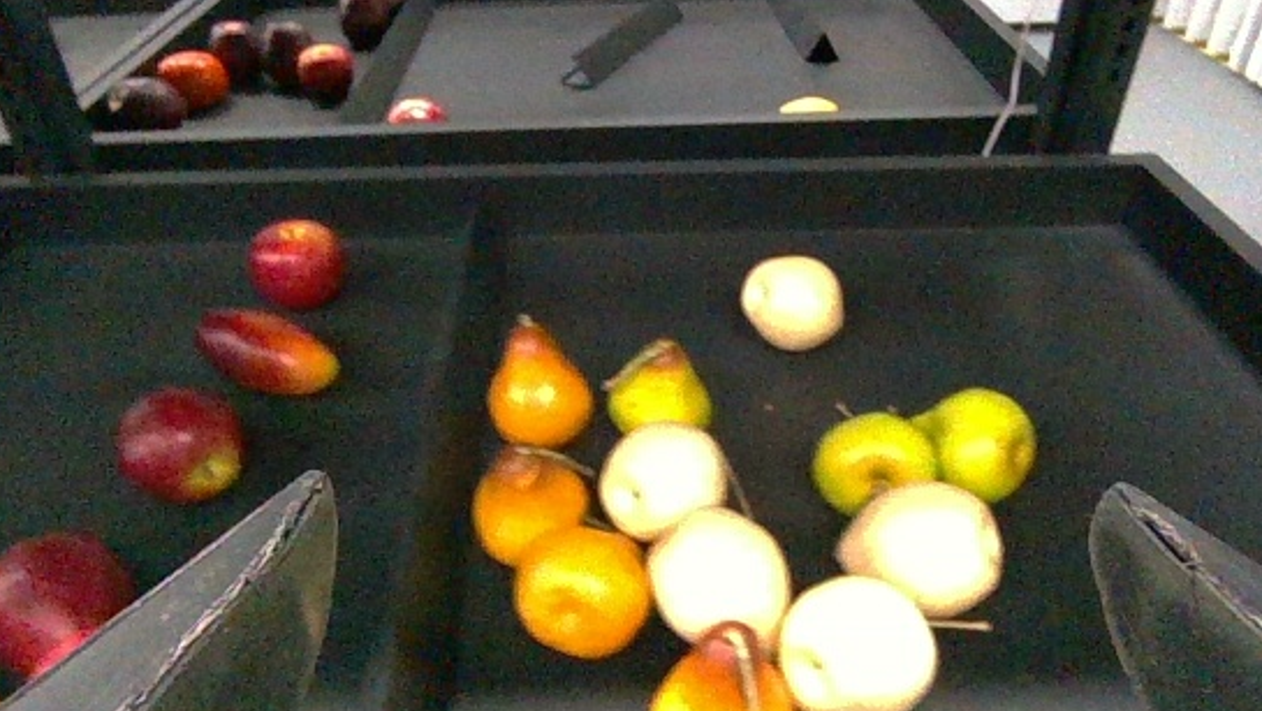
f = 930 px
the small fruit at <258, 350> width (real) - 6.2 cm
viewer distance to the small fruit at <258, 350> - 72.9 cm
